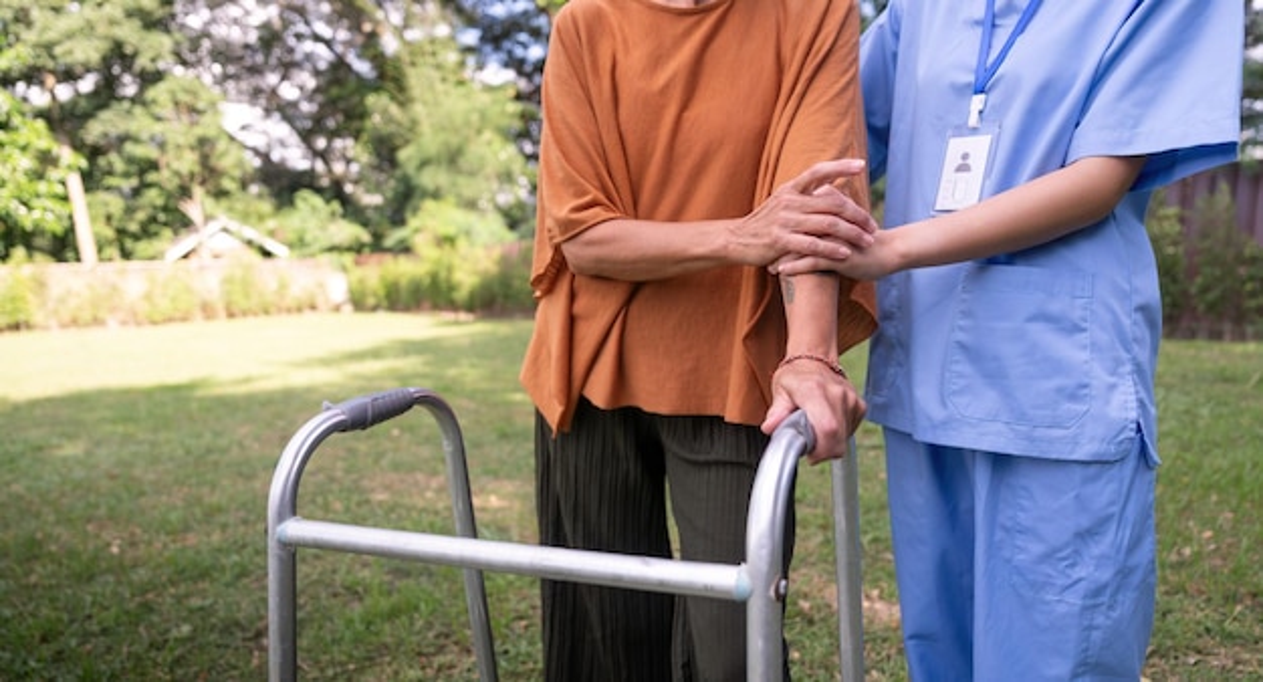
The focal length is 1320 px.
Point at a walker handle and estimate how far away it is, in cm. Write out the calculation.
Location: (374, 408)
Opposite edges: (325, 408), (416, 396)
Apparent size = √((416 - 325)² + (408 - 396)²) = 92 px
Actual size ≈ 10.8 cm
Distance from the camera = focal length × actual size / apparent size = 1320 × 10.8 / 92 = 155.0 cm
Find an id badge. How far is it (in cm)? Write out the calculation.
Location: (965, 168)
Opposite edges: (947, 210), (981, 126)
Apparent size = √((981 - 947)² + (210 - 126)²) = 91 px
Actual size ≈ 10.7 cm
Distance from the camera = focal length × actual size / apparent size = 1320 × 10.7 / 91 = 155.2 cm
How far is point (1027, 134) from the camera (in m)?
1.527
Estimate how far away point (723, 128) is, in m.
1.551
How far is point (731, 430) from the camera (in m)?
1.561
